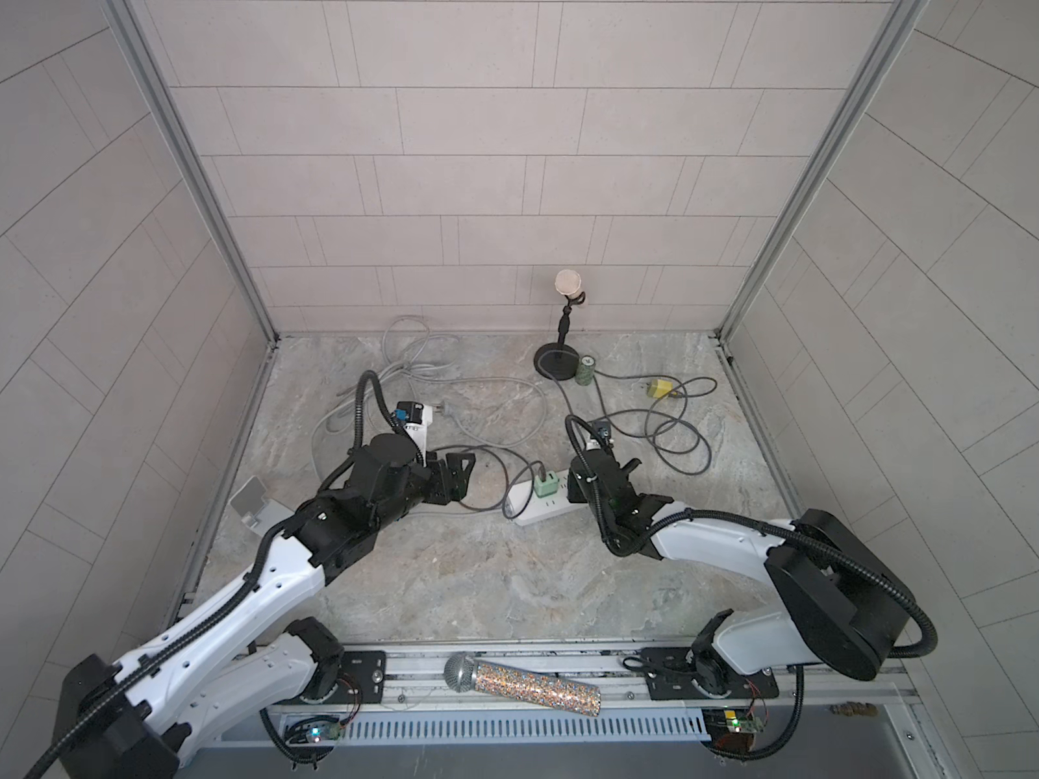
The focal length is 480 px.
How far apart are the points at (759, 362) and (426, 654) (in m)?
0.93
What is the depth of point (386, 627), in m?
0.79
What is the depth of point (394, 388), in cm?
109.8
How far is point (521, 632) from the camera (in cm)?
78.4
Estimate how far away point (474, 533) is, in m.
0.89
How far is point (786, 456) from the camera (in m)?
1.04
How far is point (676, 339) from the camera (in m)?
1.21
